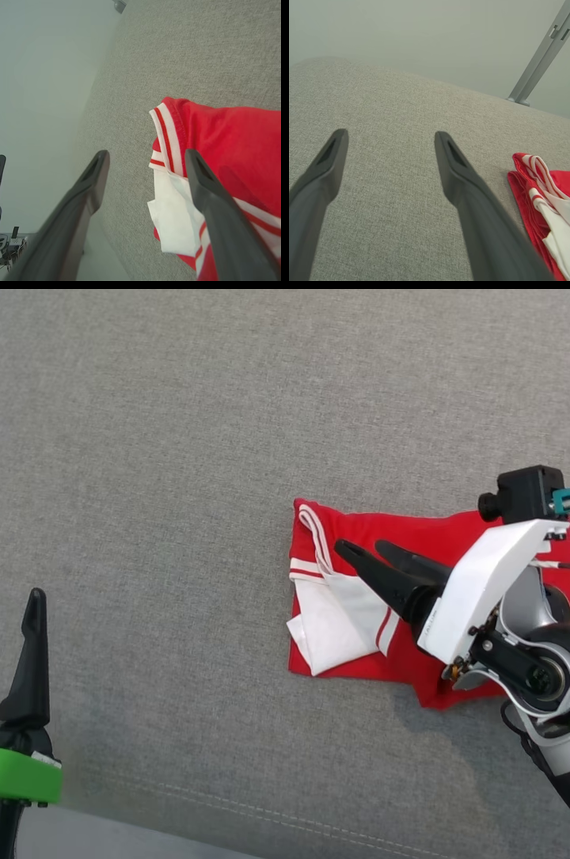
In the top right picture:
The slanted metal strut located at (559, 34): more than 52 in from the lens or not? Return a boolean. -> False
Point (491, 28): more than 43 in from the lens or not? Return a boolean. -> False
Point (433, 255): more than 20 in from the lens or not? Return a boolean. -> False
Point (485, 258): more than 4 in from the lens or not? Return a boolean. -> False
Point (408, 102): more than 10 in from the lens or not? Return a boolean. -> True
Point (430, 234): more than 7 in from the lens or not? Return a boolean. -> True
